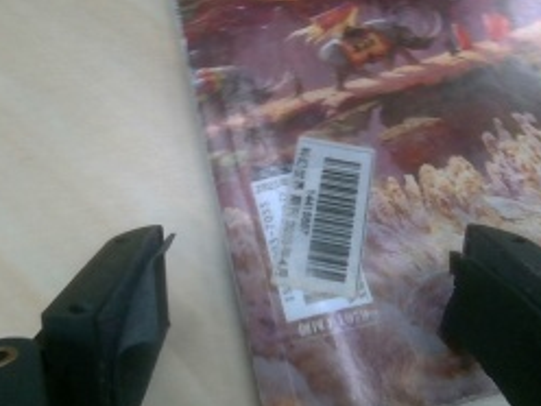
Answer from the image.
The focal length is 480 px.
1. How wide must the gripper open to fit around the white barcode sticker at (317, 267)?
2.1 cm
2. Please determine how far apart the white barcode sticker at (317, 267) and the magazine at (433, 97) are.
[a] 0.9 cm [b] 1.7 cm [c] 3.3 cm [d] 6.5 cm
[d]
